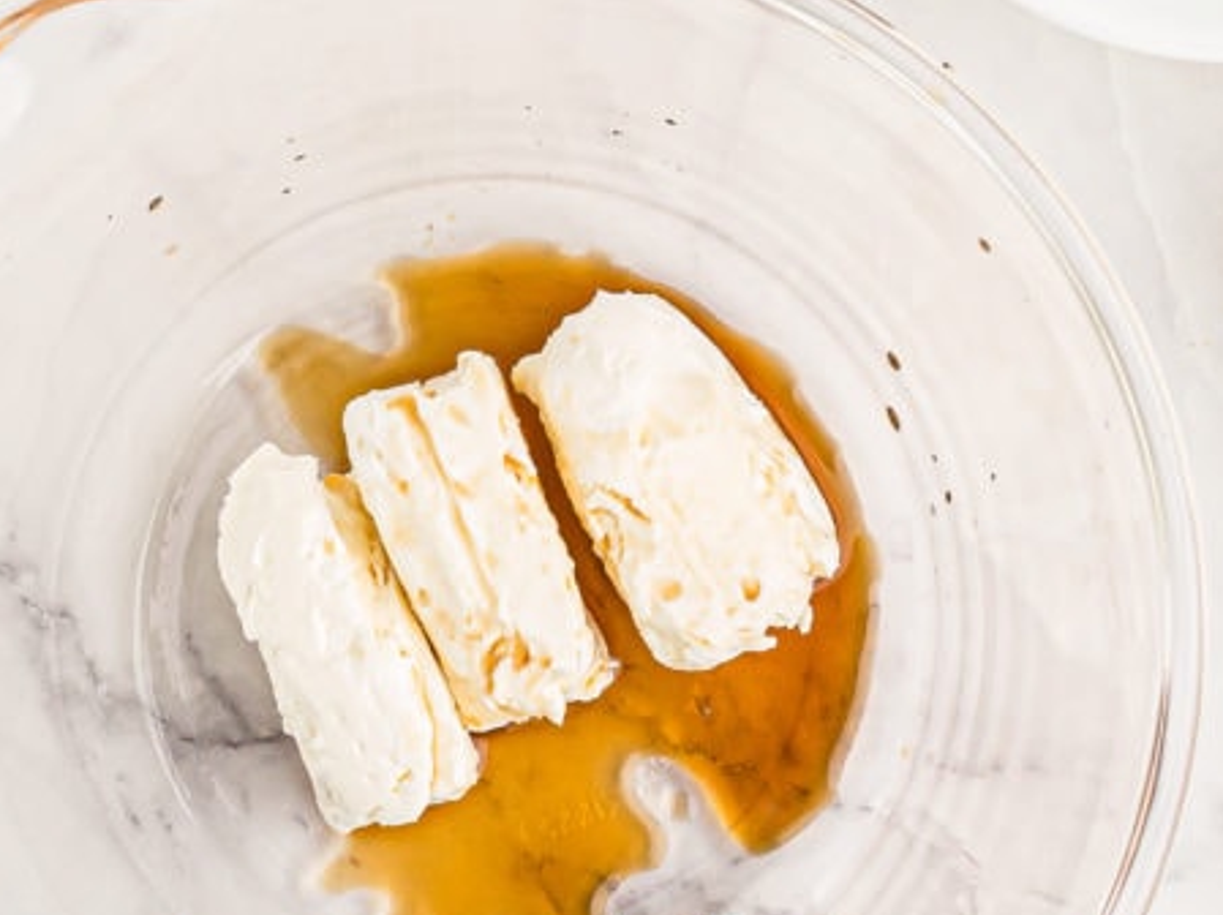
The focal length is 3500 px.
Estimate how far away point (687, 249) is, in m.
0.669
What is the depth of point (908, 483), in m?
0.667
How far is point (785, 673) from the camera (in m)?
0.670
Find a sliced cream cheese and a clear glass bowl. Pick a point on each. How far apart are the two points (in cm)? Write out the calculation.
Sliced cream cheese: at (478, 543), depth ≈ 64.7 cm
Clear glass bowl: at (140, 720), depth ≈ 67.5 cm
Difference in the image plane ≈ 7.4 cm
Depth difference = 67.5 − 64.7 = 2.8 cm
Straight-line distance = √(difference in the image plane² + depth difference²) = √(7.4² + 2.8²) = 7.9 cm
